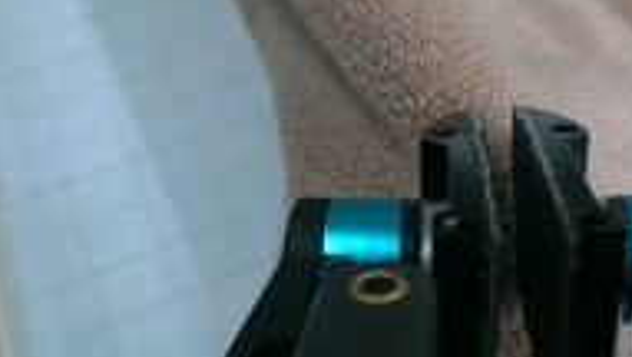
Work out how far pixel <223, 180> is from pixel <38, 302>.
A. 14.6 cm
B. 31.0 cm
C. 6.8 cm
C. 6.8 cm
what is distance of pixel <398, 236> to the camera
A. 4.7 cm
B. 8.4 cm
B. 8.4 cm
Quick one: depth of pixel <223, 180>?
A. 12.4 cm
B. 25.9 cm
B. 25.9 cm
